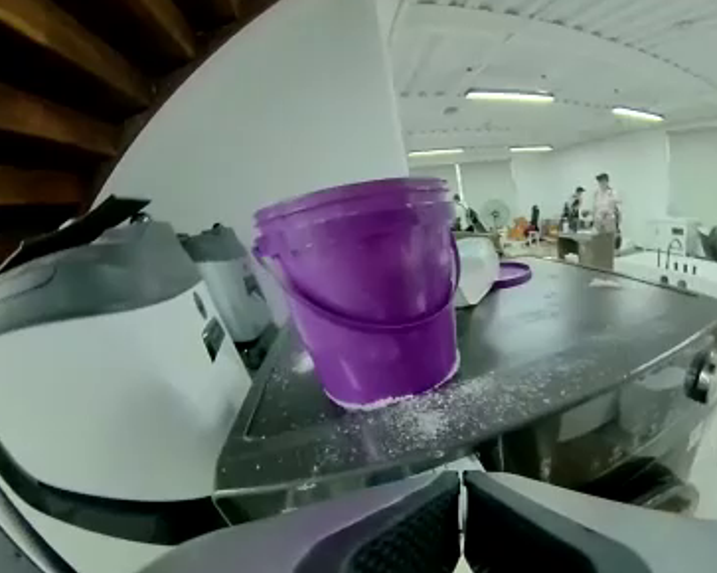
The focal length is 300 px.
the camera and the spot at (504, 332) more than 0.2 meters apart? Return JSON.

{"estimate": true}

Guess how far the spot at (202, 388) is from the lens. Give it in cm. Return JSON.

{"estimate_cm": 43.6}

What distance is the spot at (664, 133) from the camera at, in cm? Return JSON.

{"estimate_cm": 309.7}

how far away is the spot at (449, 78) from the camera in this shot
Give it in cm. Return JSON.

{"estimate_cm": 315.8}

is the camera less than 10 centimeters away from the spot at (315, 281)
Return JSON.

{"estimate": false}

